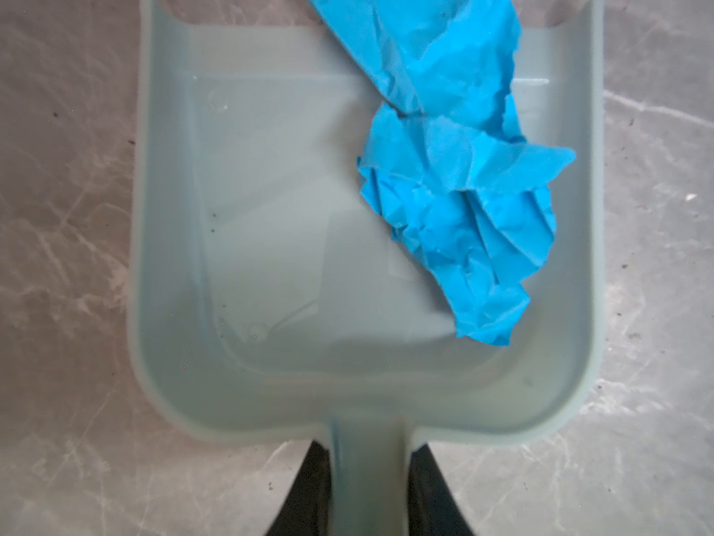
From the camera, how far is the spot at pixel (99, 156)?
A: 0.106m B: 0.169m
A

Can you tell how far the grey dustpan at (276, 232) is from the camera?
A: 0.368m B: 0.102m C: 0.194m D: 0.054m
B

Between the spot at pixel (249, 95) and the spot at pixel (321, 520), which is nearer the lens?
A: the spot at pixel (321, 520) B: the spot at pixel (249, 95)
A

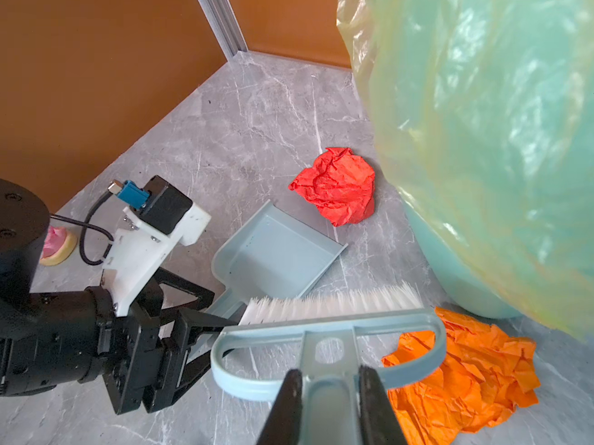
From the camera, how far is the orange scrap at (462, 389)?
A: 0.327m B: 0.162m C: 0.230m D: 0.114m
C

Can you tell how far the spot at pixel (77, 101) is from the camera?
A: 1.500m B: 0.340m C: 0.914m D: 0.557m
D

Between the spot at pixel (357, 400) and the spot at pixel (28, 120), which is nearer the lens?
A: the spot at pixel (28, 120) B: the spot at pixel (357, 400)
B

